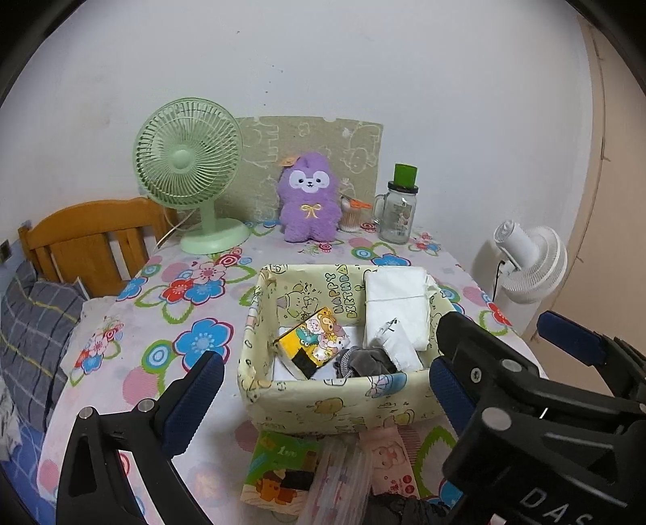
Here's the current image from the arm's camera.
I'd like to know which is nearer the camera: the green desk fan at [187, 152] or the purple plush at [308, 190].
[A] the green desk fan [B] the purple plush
A
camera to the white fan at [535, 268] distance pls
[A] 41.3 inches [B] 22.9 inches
B
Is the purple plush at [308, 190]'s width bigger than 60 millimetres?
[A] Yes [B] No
A
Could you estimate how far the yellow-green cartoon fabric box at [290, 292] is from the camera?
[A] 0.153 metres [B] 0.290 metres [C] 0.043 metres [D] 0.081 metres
B
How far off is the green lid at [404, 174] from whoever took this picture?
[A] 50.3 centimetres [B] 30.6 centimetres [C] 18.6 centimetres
A
